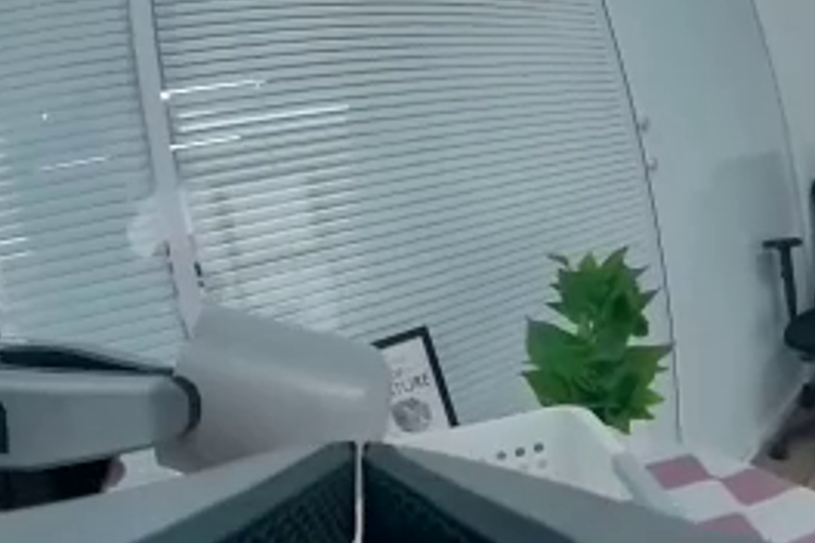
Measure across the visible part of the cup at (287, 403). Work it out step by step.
Real span: about 7.8 cm
Edge pixels: (194, 384), (391, 426)
Apparent span = sqrt((391 - 194)^2 + (426 - 384)^2) = 201 px
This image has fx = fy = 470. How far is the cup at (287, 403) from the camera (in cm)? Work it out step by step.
Distance = focal length * real span / apparent span = 470 * 7.8 / 201 = 18.2 cm
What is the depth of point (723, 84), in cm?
129.3
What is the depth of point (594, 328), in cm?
56.2
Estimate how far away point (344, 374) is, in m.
0.176
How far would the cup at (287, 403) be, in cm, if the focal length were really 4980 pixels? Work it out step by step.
Distance = focal length * real span / apparent span = 4980 * 7.8 / 201 = 193.3 cm
